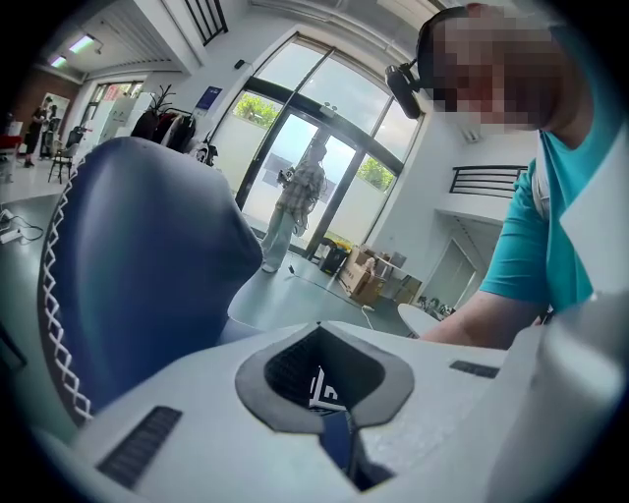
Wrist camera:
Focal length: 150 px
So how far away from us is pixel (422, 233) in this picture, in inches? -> 117.6 inches
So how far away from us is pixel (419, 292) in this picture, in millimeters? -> 3539 millimeters
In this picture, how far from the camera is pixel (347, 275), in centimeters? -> 250.7 centimeters
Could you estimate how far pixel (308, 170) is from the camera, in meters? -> 1.596 meters
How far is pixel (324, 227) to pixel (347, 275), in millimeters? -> 1024 millimeters
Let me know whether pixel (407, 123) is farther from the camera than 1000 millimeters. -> Yes
